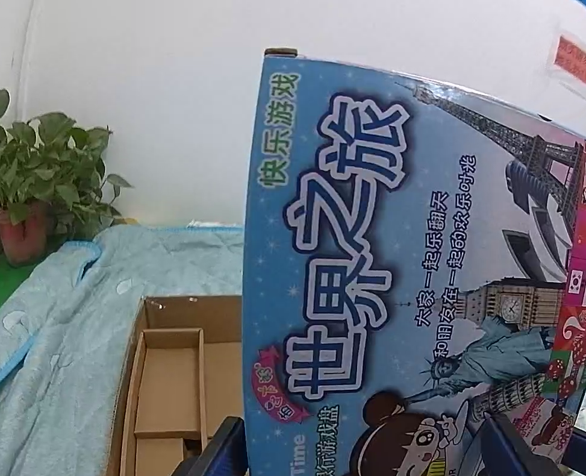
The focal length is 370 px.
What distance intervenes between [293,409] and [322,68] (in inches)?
3.37

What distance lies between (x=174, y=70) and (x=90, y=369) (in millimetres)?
710

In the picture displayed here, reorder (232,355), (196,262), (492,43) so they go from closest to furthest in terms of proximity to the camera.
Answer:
(232,355), (196,262), (492,43)

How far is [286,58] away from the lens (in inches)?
3.19

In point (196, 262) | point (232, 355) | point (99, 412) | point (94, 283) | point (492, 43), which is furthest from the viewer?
point (492, 43)

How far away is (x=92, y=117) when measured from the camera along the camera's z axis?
2.744ft

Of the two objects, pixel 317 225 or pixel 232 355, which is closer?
pixel 317 225

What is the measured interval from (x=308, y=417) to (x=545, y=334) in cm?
8.0

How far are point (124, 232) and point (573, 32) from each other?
5.056ft

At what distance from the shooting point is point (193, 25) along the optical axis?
0.800 meters

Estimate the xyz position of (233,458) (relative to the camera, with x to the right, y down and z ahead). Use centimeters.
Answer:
(-2.0, 6.1, 9.2)

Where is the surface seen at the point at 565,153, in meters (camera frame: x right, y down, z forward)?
(0.080, -0.031, 0.090)

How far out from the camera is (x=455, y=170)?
0.290 feet

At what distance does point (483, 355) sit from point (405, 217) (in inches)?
1.91

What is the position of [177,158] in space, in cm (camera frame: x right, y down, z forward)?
(-30.2, -21.4, 92.6)

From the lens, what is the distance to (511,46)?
3.021 feet

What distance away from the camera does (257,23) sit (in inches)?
32.53

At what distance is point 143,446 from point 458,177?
0.371 meters

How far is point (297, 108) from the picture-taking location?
3.25 inches

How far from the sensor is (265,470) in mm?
91

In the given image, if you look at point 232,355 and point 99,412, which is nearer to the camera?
point 99,412

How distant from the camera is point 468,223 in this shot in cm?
9.0

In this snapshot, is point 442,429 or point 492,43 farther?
point 492,43
